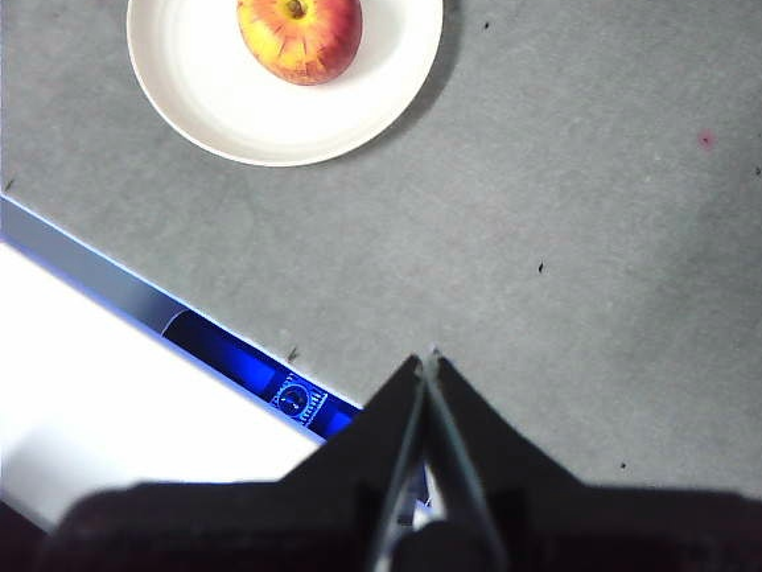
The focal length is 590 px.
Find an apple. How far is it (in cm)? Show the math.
Position in the image: (300, 20)
Opposite edges: (238, 17), (361, 17)
Size in pixels = 361 − 238 = 123 px
True size ≈ 6.9 cm
Distance from the camera = focal length × true size ÷ size in pixels = 590 × 6.9 ÷ 123 = 33.1 cm
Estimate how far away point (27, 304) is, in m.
0.373
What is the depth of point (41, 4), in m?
0.407
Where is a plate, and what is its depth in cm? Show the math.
Position in the image: (198, 73)
Opposite edges: (130, 51), (435, 51)
Size in pixels = 435 − 130 = 305 px
True size ≈ 19.1 cm
Distance from the camera = focal length × true size ÷ size in pixels = 590 × 19.1 ÷ 305 = 36.9 cm
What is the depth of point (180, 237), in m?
0.379
